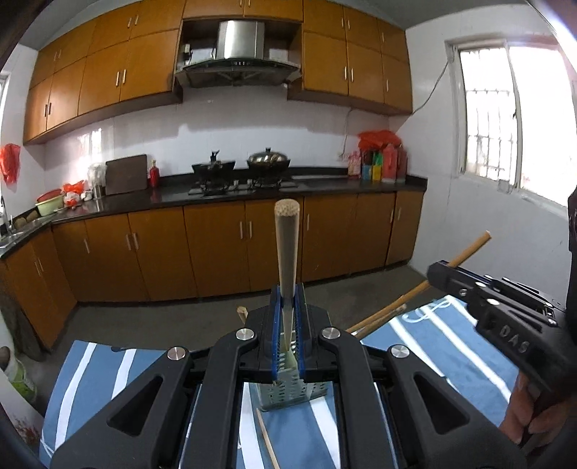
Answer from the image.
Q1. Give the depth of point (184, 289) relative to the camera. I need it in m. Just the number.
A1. 1.39

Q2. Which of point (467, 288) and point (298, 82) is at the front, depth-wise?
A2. point (467, 288)

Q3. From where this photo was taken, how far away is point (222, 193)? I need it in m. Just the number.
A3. 1.30

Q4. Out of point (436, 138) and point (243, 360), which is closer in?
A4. point (243, 360)

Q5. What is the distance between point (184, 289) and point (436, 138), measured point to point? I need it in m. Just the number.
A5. 2.32

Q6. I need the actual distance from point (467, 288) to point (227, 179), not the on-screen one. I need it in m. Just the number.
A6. 1.54

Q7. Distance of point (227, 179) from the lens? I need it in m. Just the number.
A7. 1.49

